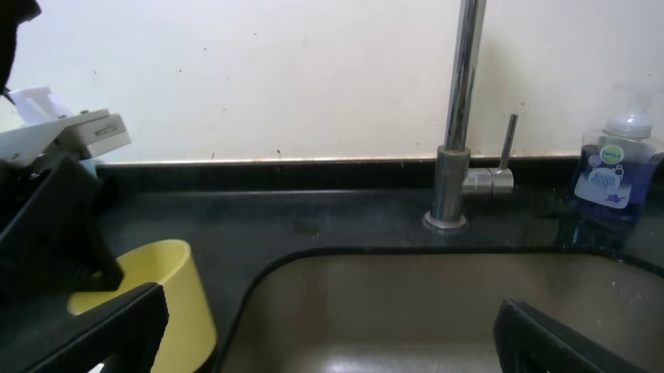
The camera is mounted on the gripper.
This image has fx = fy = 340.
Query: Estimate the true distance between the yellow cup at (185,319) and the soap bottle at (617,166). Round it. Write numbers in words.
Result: Nineteen inches
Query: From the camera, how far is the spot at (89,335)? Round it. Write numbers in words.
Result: Three inches
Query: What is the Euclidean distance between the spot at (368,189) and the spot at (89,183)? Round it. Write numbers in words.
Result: Fourteen inches
